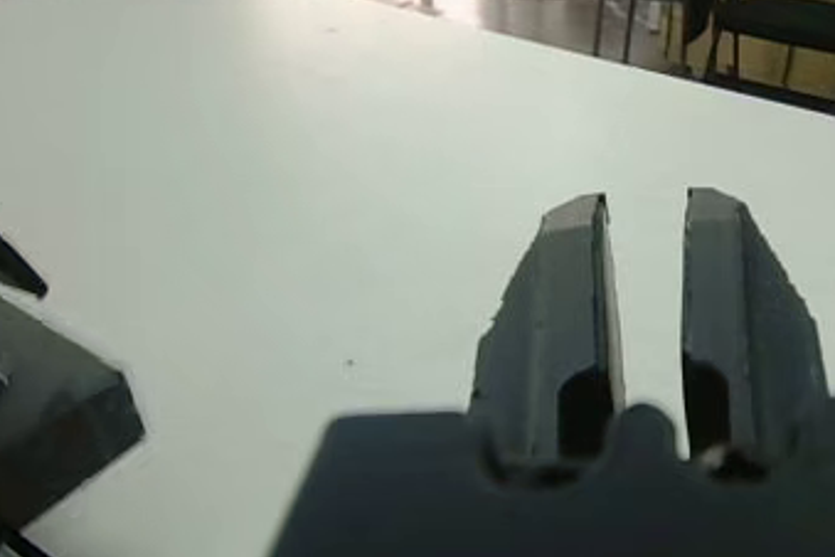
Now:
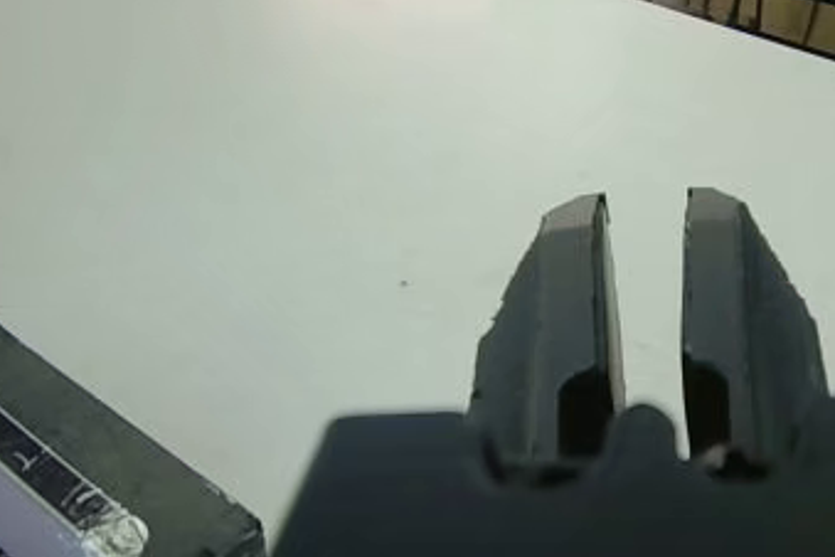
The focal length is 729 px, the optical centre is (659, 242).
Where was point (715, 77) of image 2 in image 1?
[686, 128]
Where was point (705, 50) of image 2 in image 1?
[683, 101]
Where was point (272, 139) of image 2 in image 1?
[247, 219]
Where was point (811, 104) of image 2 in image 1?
[782, 148]
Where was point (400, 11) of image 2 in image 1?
[375, 85]
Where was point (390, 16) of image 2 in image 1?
[365, 90]
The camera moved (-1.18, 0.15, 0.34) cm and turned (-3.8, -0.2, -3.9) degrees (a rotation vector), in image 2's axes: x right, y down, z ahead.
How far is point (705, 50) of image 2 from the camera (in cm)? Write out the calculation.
Same point in image 1: (683, 101)
Lens distortion: small
Corrected for the turn = (683, 101) rotated by (3.8, 0.2, 3.9) degrees = (697, 52)
Disparity in x = 697 - 705 = -8 px, too small to triangulate
Depth ≈ 58.5 cm
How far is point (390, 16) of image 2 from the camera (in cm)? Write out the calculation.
Same point in image 1: (365, 90)
Lens distortion: small
Corrected for the turn = (365, 90) rotated by (3.8, 0.2, 3.9) degrees = (376, 19)
Disparity in x = 376 - 390 = -14 px
Pixels from centre = 376 - 659 = -283 px
Depth = (focal length × move right - pixels from centre × move ahead) / disparity = (729 × (-1.18) - (-283) × 0.34) / (-14) = (-860.22 - (-96.22)) / (-14) = -764 / (-14) = 54.6 cm
